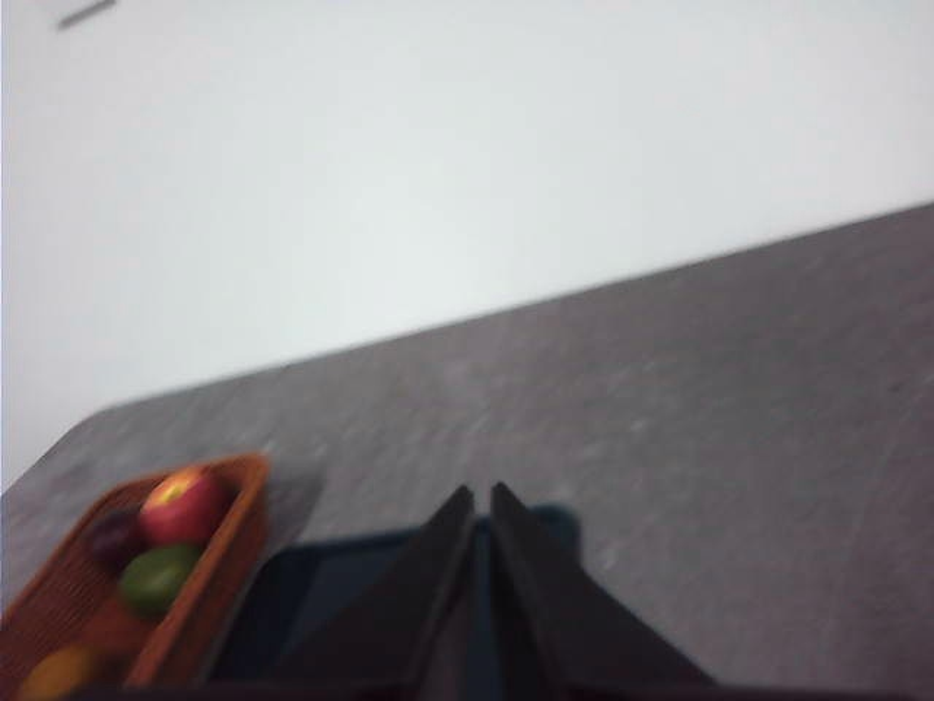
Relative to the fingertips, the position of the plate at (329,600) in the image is lower.
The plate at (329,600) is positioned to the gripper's left.
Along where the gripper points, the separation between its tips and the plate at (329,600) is 288 mm.
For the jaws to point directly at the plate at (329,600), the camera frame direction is down.
